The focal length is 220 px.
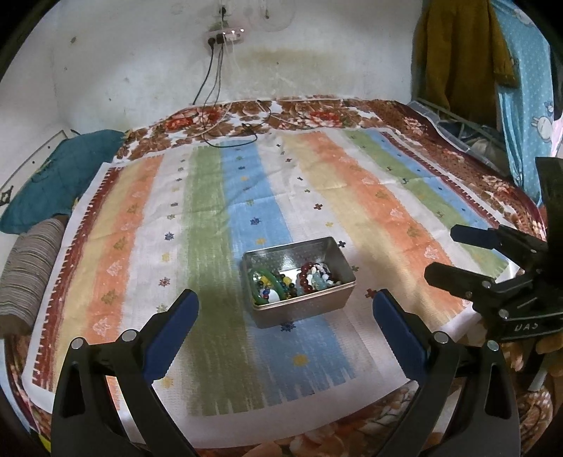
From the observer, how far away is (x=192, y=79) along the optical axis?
76.5cm

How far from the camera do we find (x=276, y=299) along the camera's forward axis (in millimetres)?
323

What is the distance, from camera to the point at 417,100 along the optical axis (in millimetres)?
1031

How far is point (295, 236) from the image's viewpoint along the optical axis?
41.6 centimetres

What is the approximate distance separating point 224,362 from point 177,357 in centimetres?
6.9

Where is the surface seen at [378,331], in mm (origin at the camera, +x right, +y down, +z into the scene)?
(134, 144, 268)

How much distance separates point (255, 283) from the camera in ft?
1.108

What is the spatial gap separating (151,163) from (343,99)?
1.015 m

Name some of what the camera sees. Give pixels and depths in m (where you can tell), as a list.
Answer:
- silver metal tin [305, 309]: 0.278 m
- floral bedspread [317, 116]: 0.895 m
- striped cloth [211, 218]: 0.451 m
- teal pillow [53, 176]
- dark red bead bracelet [303, 278]
- green bangle [271, 278]

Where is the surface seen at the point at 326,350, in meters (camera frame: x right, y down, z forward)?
(0.054, 0.159, 0.256)

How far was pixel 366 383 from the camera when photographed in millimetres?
211

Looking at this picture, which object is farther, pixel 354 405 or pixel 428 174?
pixel 428 174

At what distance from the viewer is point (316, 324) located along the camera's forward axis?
28.9cm

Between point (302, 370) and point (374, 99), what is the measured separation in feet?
4.508

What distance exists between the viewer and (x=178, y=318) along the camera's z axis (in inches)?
3.43

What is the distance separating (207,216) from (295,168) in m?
0.284

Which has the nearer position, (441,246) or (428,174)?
(441,246)

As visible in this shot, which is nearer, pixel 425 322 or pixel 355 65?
pixel 425 322
